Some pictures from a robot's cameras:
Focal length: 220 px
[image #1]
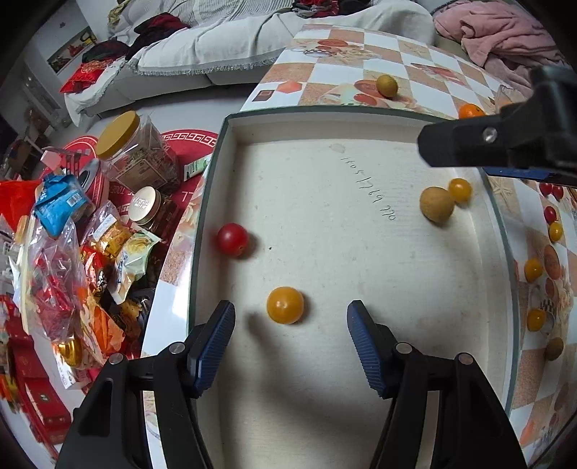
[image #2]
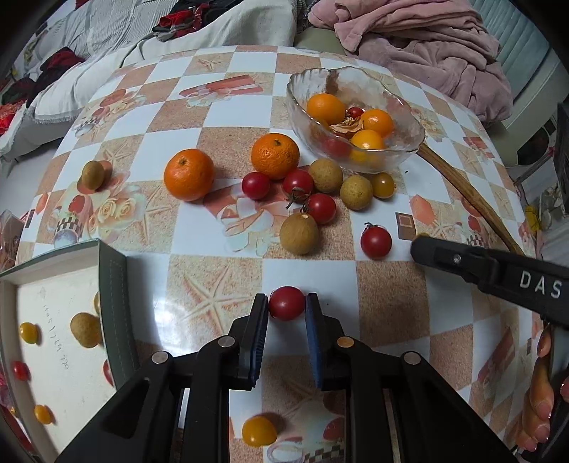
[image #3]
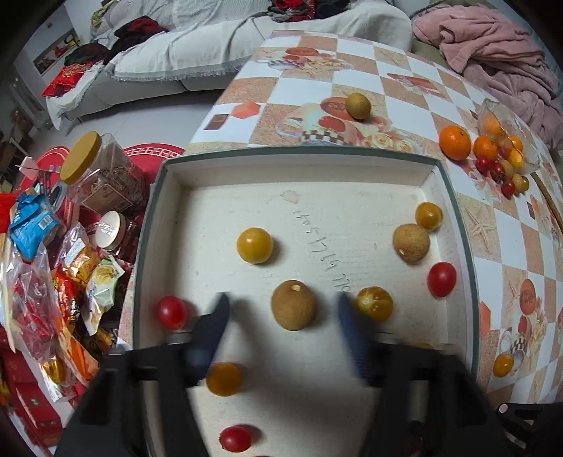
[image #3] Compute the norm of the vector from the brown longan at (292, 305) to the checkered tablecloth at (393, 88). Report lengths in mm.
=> 298 mm.
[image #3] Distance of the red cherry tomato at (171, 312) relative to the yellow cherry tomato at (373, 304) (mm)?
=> 117 mm.
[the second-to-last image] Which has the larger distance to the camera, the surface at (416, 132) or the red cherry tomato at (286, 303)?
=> The surface at (416, 132).
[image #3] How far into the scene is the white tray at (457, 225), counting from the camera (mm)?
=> 116 mm.
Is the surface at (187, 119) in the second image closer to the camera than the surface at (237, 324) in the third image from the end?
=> No.
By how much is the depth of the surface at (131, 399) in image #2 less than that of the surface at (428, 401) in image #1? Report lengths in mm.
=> 61 mm.
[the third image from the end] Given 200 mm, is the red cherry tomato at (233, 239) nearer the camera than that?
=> Yes.
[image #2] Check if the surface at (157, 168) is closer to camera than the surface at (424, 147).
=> Yes.
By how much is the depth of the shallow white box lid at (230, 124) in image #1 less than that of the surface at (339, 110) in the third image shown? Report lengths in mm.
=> 31 mm.
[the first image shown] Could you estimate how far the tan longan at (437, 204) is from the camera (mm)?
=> 128 mm.
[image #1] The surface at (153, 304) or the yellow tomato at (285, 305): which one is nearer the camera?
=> The yellow tomato at (285, 305).
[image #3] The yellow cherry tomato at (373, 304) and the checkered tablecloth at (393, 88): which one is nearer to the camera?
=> The yellow cherry tomato.
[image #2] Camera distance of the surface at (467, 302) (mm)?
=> 153 mm.
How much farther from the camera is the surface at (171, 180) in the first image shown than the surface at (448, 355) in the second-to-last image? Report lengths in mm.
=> 266 mm.
